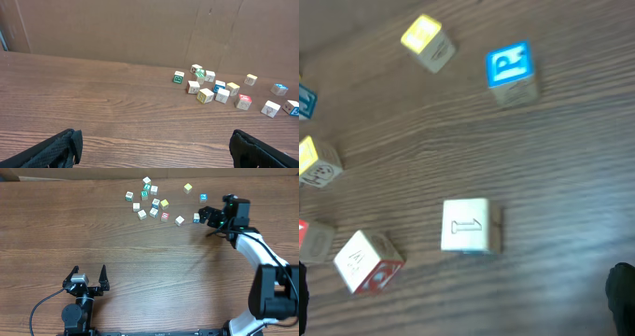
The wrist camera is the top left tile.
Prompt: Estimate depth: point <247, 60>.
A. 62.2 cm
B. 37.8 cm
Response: A. 62.2 cm

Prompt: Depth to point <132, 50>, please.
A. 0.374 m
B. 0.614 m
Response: B. 0.614 m

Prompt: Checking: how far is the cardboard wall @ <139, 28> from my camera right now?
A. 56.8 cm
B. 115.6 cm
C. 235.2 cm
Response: A. 56.8 cm

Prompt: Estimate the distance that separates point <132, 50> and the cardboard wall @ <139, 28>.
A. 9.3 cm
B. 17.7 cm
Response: A. 9.3 cm

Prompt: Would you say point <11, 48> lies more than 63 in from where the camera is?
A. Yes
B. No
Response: B. No

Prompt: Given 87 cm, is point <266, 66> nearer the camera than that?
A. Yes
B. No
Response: A. Yes

